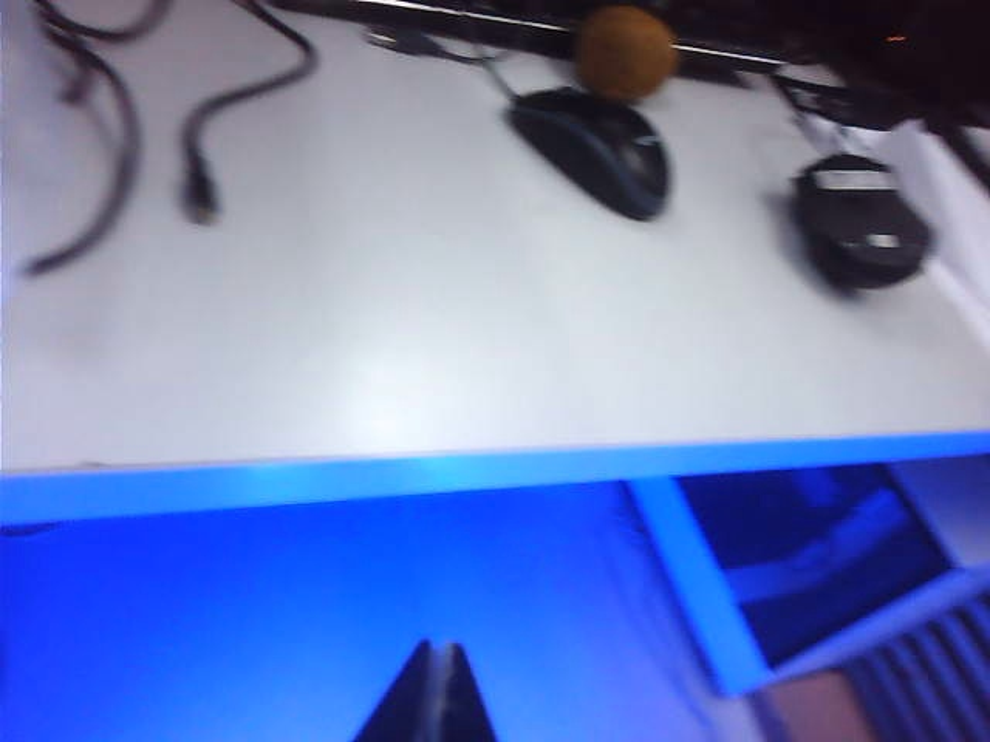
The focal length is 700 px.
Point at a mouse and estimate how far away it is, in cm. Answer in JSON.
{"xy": [599, 142], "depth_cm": 37.8}
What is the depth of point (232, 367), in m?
0.229
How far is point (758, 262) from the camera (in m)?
0.420
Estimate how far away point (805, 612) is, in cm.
97.4
